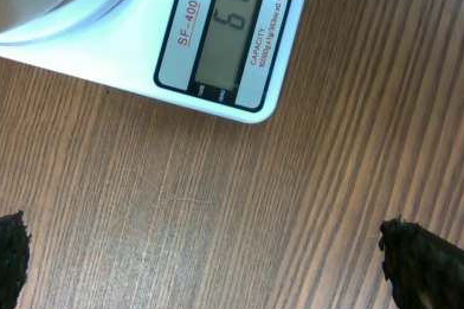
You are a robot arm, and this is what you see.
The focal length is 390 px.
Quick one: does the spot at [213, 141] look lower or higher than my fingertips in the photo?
higher
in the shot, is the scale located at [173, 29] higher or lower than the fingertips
higher
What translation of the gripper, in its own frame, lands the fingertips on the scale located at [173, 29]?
left 2.0 cm; up 2.2 cm; forward 11.2 cm
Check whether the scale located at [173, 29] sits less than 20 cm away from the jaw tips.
yes
